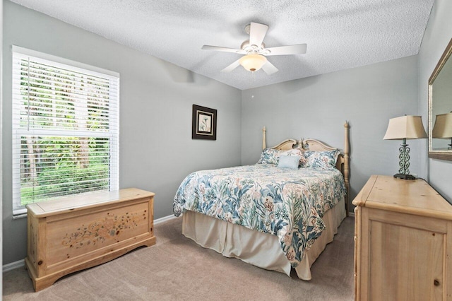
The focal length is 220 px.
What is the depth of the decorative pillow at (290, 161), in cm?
350.4
